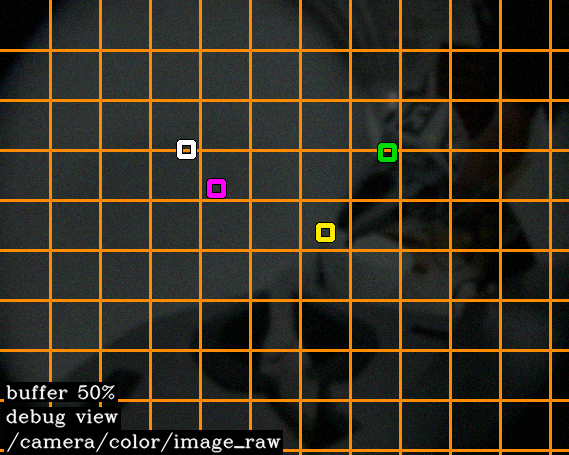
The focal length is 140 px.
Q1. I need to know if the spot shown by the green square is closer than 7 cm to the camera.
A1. no

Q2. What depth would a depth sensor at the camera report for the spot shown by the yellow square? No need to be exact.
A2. approx. 108 cm

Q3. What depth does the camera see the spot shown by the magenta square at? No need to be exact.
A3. approx. 39 cm

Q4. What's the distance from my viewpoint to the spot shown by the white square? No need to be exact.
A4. approx. 29 cm

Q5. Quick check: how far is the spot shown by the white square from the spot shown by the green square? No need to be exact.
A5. approx. 45 cm

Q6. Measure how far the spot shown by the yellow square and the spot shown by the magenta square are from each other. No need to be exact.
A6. approx. 89 cm

